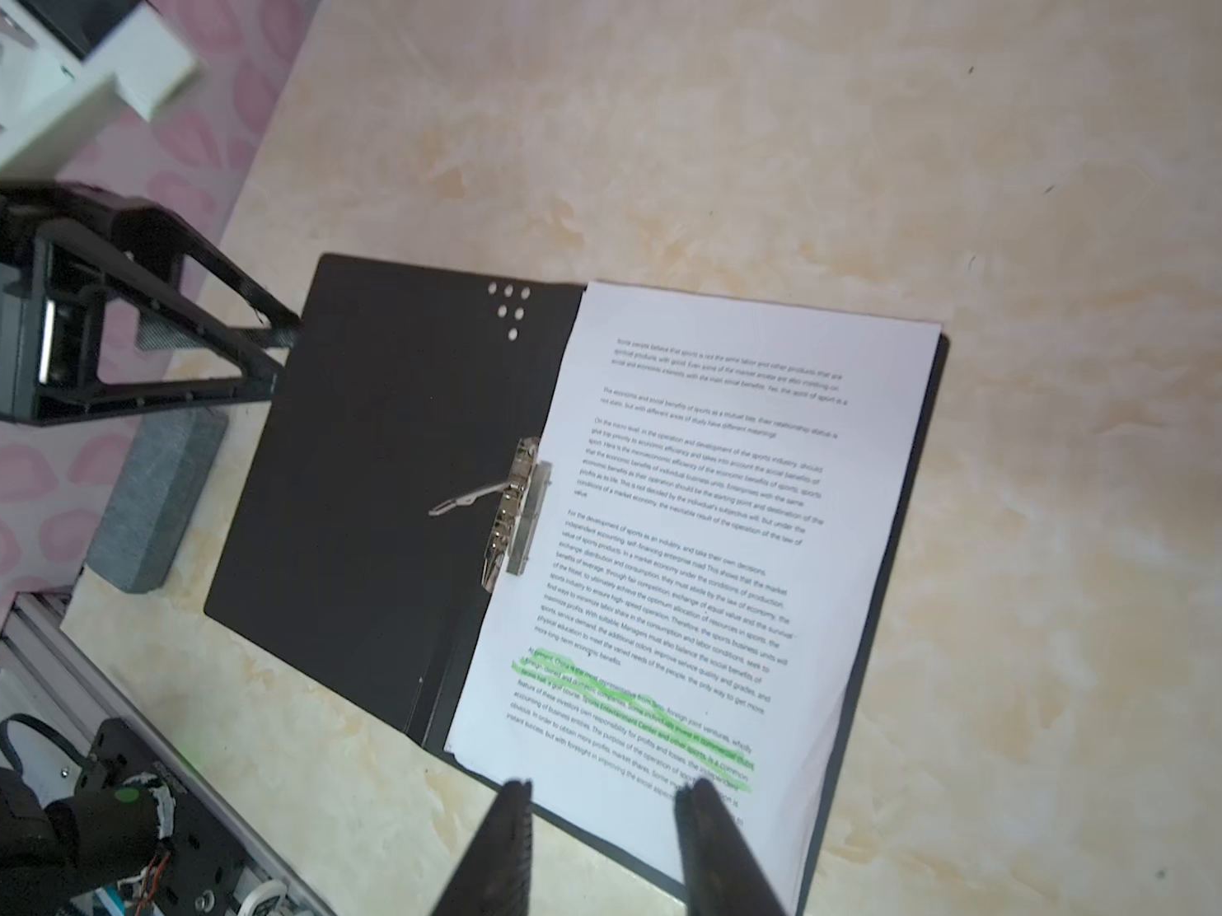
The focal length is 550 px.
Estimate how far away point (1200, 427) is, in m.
0.245
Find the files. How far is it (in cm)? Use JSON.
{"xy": [716, 530], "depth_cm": 31.6}
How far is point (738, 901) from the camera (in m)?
0.067
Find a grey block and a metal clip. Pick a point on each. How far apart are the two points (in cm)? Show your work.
Grey block: pixel (160, 497), depth ≈ 46.8 cm
Metal clip: pixel (518, 505), depth ≈ 36.4 cm
Gap in the image plane ≈ 31.9 cm
Depth gap = 46.8 − 36.4 = 10.4 cm
Total distance = √(gap in the image plane² + depth gap²) = √(31.9² + 10.4²) = 33.6 cm
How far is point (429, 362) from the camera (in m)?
0.420
